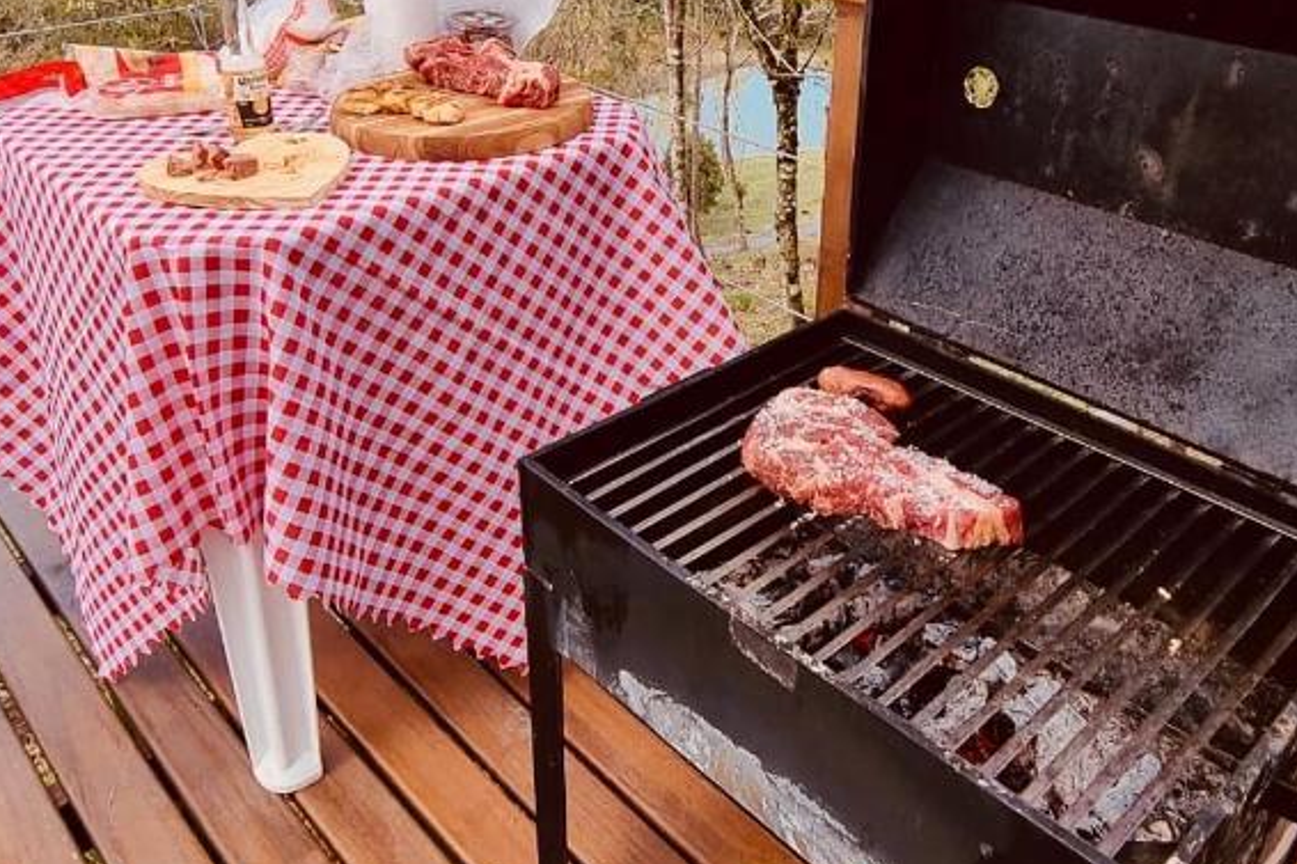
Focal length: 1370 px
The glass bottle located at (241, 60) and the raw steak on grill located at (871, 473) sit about 0.9 meters from each other.
